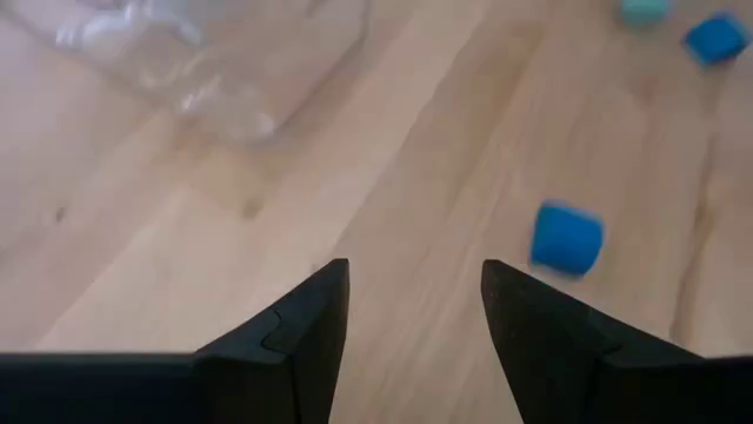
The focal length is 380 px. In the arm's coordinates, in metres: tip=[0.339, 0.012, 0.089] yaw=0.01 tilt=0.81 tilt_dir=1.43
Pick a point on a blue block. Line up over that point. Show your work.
Blue block: at (568, 234)
Where the gripper would land: (372, 333)
Offset right in the image ≈ 0.104 m
Offset up in the image ≈ 0.051 m
Image right, in the arm's axes = (cos(yaw), sin(yaw)) = (cos(0.01), sin(0.01)) = (1.000, 0.010)
Image up, in the arm's axes = (-sin(yaw), cos(yaw)) = (-0.010, 1.000)
Move = offset right × image right + offset up × image up = 0.104 × (1.000, 0.010) + 0.051 × (-0.010, 1.000) = (0.103, 0.052) m
New position = tip + move = (0.339, 0.012) + (0.103, 0.052) = (0.442, 0.064) m
Length of the move = √(0.103² + 0.052²) = 0.115 m
Already lined up (within 0.02 m)? 0.115 ≥ 0.02, so no
